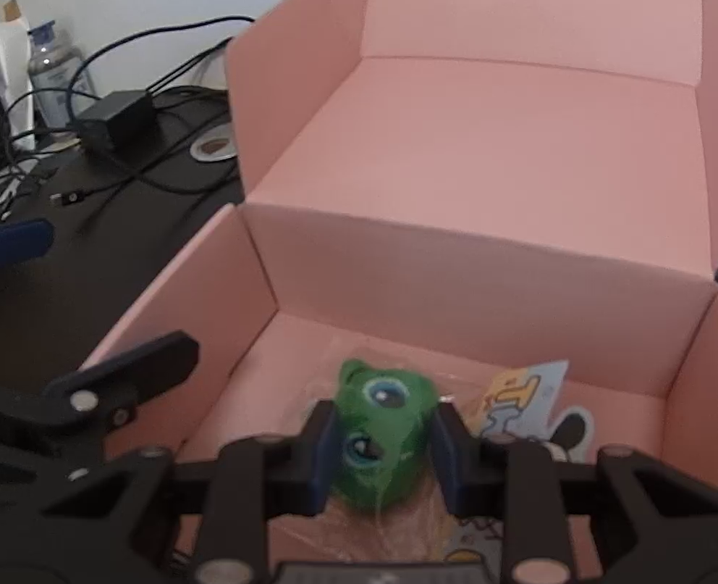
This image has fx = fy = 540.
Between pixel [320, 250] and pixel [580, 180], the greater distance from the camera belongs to pixel [320, 250].
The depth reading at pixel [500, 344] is 7.3 inches.
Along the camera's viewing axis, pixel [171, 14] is 17.5 inches out.
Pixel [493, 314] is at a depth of 7.0 inches.
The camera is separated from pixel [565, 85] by 7.8 inches.
